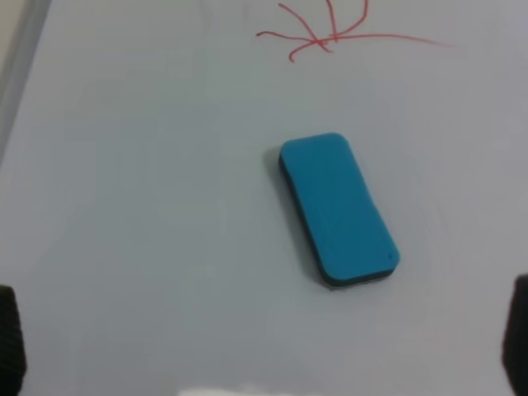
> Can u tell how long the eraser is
4.1 in
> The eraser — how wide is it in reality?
1.9 in
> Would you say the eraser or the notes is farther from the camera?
the notes
